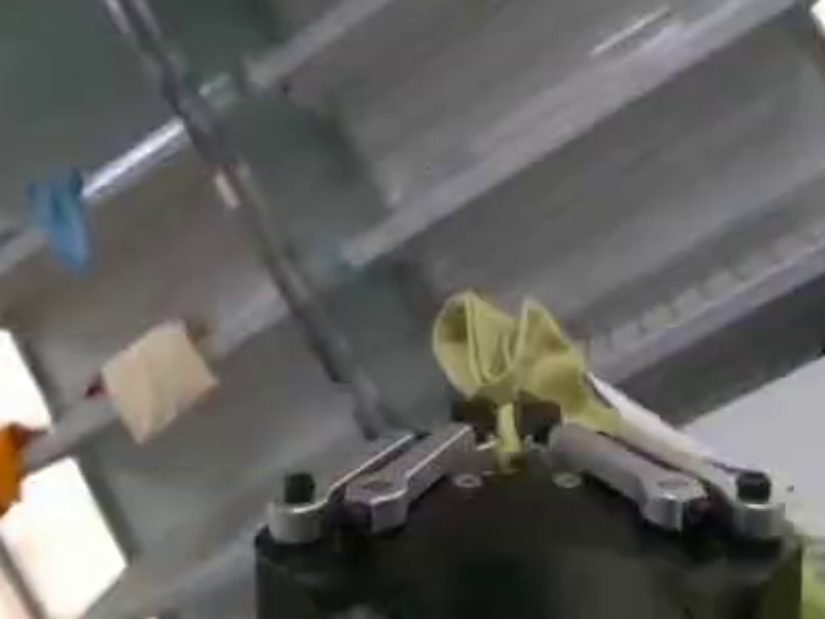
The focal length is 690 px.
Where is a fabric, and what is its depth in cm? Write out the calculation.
Position in the image: (157, 376)
Edge pixels: (134, 344), (180, 413)
Size in the image = √((180 - 134)² + (413 - 344)²) = 83 px
Real size ≈ 14.8 cm
Depth = focal length · real size / size in the image = 690 · 14.8 / 83 = 123.0 cm
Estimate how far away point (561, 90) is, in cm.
136.6
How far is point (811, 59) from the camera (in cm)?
126.3
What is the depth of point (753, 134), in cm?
129.9
